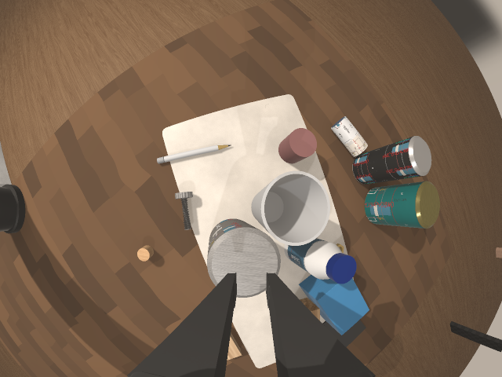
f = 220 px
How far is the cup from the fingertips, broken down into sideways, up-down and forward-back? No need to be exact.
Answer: right: 5 cm / up: 4 cm / forward: 14 cm
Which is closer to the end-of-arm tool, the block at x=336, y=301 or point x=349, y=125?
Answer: the block at x=336, y=301
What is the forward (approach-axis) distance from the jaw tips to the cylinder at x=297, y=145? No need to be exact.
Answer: 13 cm
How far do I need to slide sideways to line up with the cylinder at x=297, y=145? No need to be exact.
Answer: right: 6 cm
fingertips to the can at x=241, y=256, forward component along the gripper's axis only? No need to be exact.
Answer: 3 cm
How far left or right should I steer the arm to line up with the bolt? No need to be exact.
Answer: left: 9 cm
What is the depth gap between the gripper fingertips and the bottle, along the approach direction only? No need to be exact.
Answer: 6 cm
